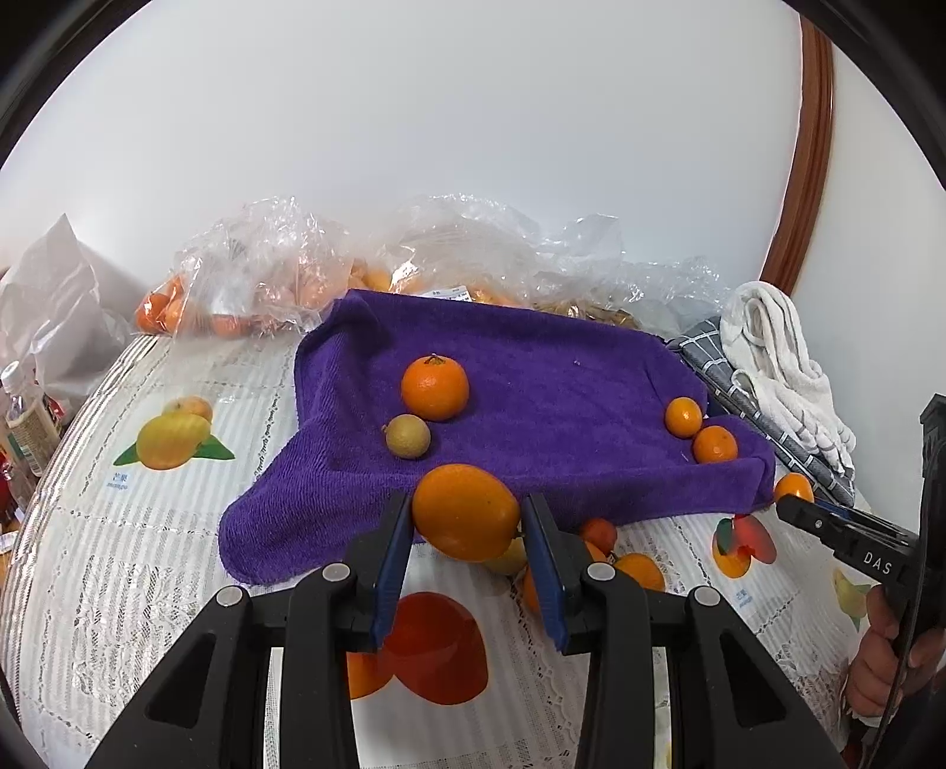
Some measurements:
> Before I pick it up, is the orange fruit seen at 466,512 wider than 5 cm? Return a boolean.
False
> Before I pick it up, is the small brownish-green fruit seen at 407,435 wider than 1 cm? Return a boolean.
True
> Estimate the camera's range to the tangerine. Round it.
21 cm.
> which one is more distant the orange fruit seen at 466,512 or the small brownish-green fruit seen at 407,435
The small brownish-green fruit.
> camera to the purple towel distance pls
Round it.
31 cm.
